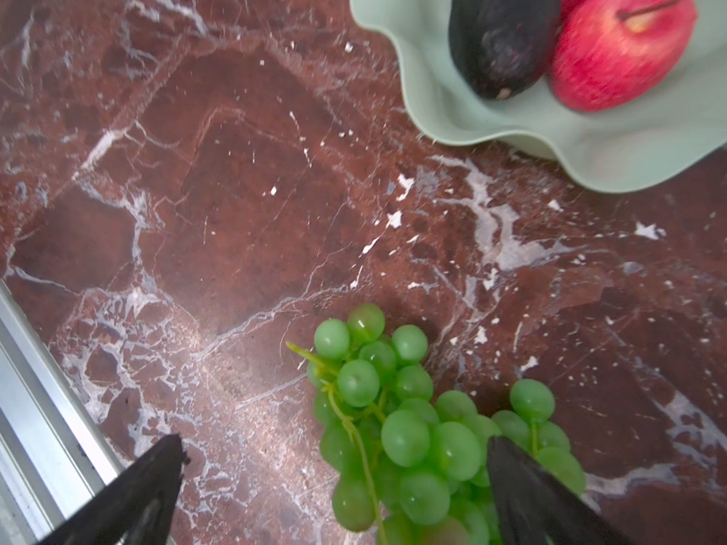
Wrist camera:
lens-to-surface at (395, 36) distance (millimetres): 145
range to the surface at (183, 506) (millimetres): 168
the surface at (496, 64) or the surface at (441, 461) in front: surface at (441, 461)
the surface at (609, 439) distance from viewpoint (millimetres): 176
distance from camera to the surface at (618, 324) (millimetres): 187
the surface at (527, 185) z distance from camera (millimetres): 203
